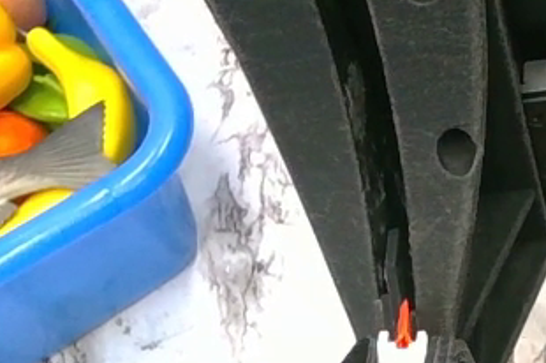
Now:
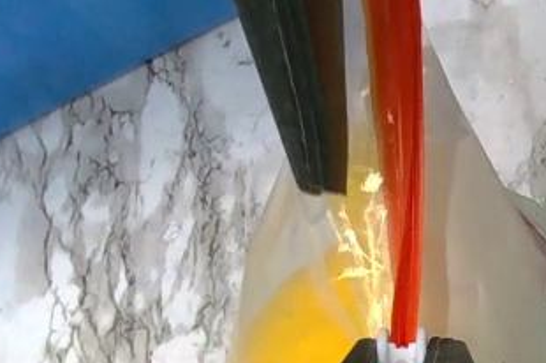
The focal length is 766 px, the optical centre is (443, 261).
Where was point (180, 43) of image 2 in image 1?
[79, 336]
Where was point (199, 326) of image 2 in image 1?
out of view
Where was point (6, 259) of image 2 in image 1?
out of view
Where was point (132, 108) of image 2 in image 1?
out of view
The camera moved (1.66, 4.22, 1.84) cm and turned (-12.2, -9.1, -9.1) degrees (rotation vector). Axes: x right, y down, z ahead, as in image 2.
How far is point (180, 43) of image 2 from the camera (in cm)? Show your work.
Same point in image 1: (79, 336)
Lens distortion: small
Corrected for the turn = (79, 336) rotated by (12.2, 9.1, 9.1) degrees = (222, 127)
Shift in y = 127 - 43 = 84 px
Pixels from centre = 127 - 261 = -134 px
Depth = (focal length × move down - pixels from centre × move ahead) / shift = (766 × 4.22 - (-134) × 1.84) / 84 = (3232.52 - (-246.56)) / 84 = 3479.08 / 84 = 41.4 cm
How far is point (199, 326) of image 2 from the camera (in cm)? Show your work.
Same point in image 1: out of view, so can't triangulate
Depth ≈ 37.9 cm
